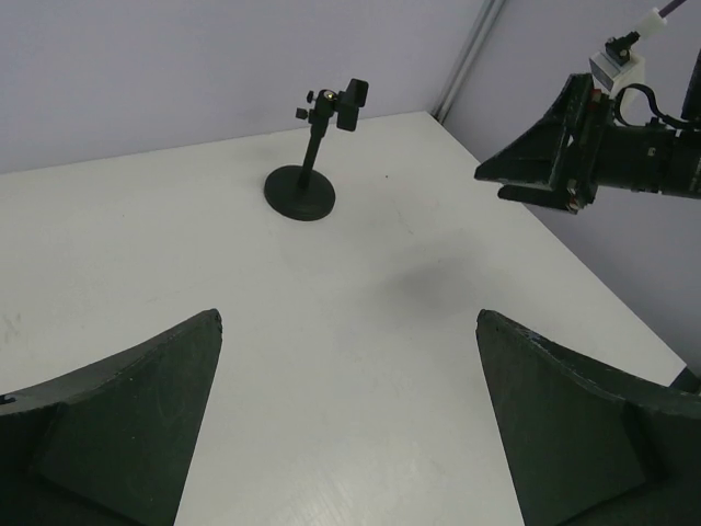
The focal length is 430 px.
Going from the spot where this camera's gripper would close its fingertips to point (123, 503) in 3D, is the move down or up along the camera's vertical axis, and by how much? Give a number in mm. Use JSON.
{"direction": "down", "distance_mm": 31}

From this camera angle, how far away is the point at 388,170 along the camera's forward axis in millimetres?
789

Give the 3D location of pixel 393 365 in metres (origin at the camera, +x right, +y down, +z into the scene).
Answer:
(0.052, 0.120, 0.542)

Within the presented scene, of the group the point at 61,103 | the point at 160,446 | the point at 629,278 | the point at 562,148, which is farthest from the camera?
the point at 629,278

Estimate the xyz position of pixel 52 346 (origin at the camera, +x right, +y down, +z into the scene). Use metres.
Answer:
(-0.311, 0.080, 0.439)

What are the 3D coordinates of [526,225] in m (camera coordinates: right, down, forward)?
(0.328, -0.084, 0.811)

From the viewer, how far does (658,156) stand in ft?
1.20

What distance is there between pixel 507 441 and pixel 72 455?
105mm

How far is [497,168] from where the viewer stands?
417mm

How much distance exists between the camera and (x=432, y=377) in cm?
54.6

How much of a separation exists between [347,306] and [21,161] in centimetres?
46.4

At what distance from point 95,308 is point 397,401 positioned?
0.36m

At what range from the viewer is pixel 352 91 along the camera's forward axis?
1.751 feet

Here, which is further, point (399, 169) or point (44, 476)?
point (399, 169)

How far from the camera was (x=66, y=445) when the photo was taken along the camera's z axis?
70 mm

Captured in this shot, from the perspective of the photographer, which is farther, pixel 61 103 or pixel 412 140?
pixel 412 140

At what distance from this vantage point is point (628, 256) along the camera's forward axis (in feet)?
2.54

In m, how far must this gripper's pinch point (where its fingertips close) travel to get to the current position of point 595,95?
0.36

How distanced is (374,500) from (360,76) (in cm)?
68.4

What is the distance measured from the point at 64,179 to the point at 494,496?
66.9 centimetres

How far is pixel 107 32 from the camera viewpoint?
49.9cm

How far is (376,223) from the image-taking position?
693 mm

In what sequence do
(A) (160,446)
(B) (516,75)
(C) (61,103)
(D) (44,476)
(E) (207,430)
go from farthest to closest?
(B) (516,75) > (C) (61,103) > (E) (207,430) > (A) (160,446) > (D) (44,476)

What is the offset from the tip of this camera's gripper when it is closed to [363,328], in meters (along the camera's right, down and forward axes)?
(0.015, 0.059, 0.413)

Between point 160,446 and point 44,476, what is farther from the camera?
point 160,446

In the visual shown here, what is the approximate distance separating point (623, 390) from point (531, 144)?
36.4 centimetres

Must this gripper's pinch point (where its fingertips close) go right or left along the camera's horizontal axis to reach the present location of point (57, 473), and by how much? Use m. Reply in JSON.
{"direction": "left", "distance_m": 0.046}
